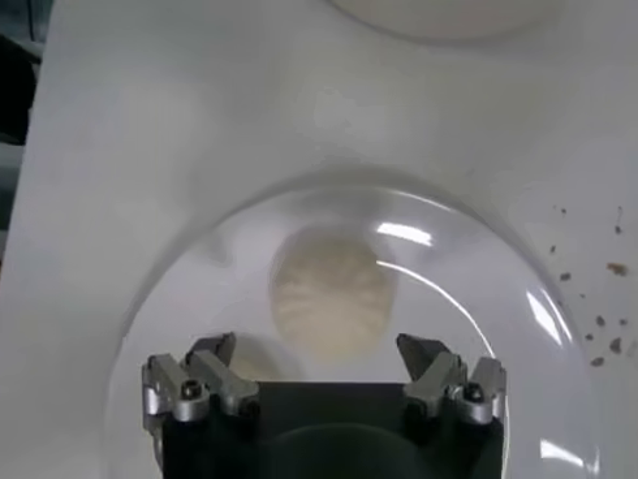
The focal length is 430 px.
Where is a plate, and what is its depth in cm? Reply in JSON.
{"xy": [473, 301], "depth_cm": 29.9}
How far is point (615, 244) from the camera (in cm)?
32.1
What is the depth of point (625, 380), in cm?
30.8
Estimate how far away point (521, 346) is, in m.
0.296
